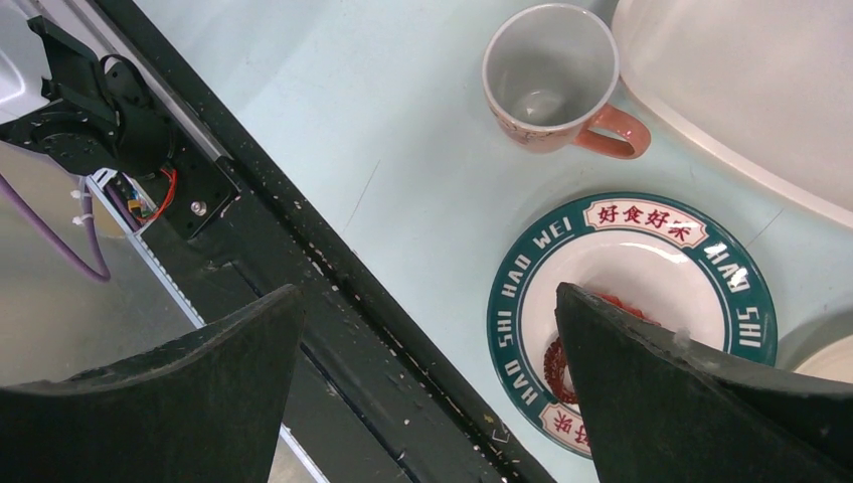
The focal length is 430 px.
Toward which side of the image, left or right, must the green-rimmed plate seen at column 629, row 244 move to be horizontally centred? -> Left.
If the robot picked up the green-rimmed plate seen at column 629, row 244 and carried it over to the pink-handled mug seen at column 552, row 54, would it move up or down in the image? -> Up.
How should the gripper move sideways to get away from the pink-handled mug seen at column 552, row 54: to the left or to the right? -> Left.
